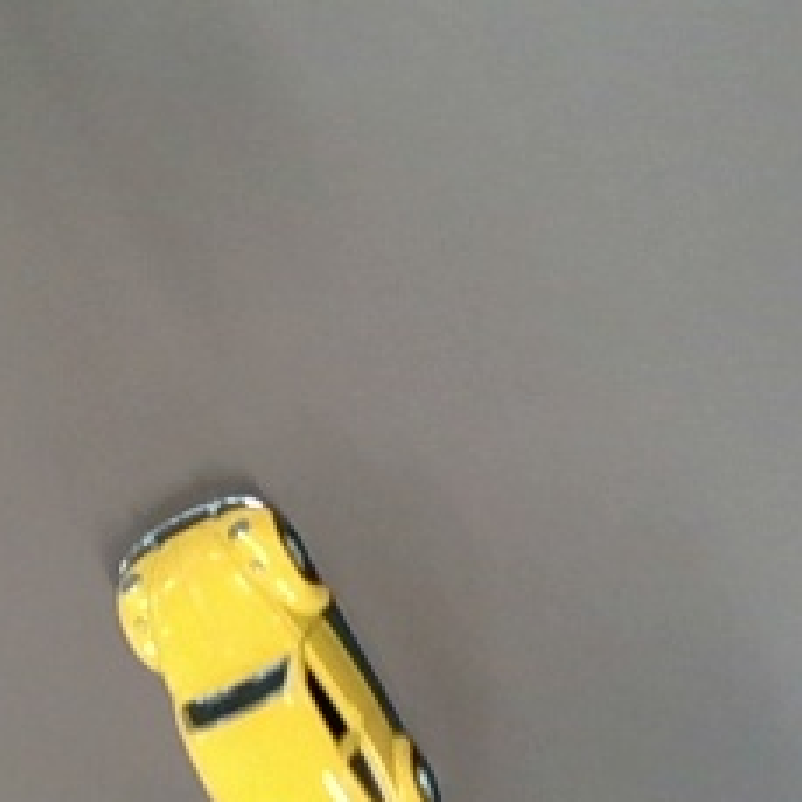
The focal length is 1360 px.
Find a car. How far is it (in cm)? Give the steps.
Position in the image: (281, 716)
Opposite edges: (193, 765), (369, 665)
Apparent size = √((369 − 193)² + (765 − 665)²) = 202 px
Actual size ≈ 5.0 cm
Distance = focal length × actual size ÷ apparent size = 1360 × 5.0 ÷ 202 = 33.7 cm
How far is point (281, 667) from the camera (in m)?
0.312
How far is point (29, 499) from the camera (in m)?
0.343
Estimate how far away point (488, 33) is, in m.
0.289
